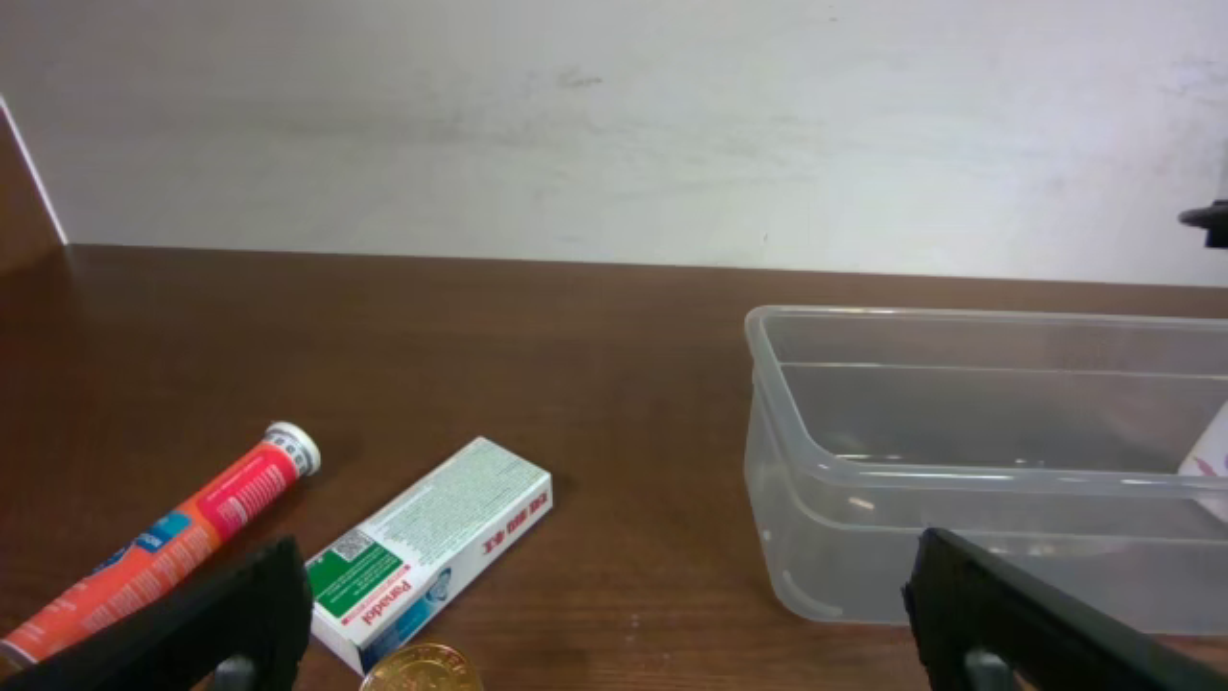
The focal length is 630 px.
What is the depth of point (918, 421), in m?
0.36
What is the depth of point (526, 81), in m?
0.55
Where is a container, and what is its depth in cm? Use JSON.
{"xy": [1000, 425], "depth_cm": 36.3}
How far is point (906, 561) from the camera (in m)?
0.25
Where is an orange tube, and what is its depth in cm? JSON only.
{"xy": [150, 565], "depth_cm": 26.9}
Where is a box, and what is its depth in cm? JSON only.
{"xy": [398, 567], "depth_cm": 26.8}
